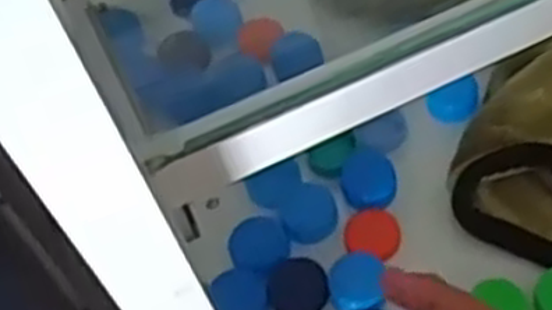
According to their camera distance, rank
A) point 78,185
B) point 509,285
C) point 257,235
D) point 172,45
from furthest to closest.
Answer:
point 172,45 > point 257,235 > point 509,285 > point 78,185

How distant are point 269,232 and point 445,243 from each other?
9.7 cm

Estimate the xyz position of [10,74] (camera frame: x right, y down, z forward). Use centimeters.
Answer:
(-5.4, -1.7, 20.3)

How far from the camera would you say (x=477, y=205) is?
0.51m

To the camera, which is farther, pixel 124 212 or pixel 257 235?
pixel 257 235

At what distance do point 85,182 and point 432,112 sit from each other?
13.72 inches

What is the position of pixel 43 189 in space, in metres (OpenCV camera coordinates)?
(-0.054, 0.008, 0.234)

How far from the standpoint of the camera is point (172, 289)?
296 mm

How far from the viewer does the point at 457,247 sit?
1.678ft

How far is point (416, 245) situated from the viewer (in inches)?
20.35

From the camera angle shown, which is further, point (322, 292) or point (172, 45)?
point (172, 45)

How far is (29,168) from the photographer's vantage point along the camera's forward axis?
0.745 feet

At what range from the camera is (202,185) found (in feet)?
1.84

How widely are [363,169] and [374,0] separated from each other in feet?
0.41

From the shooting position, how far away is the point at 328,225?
0.53 metres

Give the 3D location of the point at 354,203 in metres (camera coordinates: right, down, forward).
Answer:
(0.044, 0.027, 0.534)

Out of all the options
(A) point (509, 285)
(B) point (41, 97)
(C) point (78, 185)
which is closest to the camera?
(B) point (41, 97)

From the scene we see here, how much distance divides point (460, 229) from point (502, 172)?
39mm

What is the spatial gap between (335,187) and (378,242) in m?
0.04

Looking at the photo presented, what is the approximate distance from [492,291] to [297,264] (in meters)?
0.11

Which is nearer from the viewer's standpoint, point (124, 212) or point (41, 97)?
point (41, 97)

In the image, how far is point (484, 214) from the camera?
0.51 metres

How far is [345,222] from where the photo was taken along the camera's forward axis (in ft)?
1.74
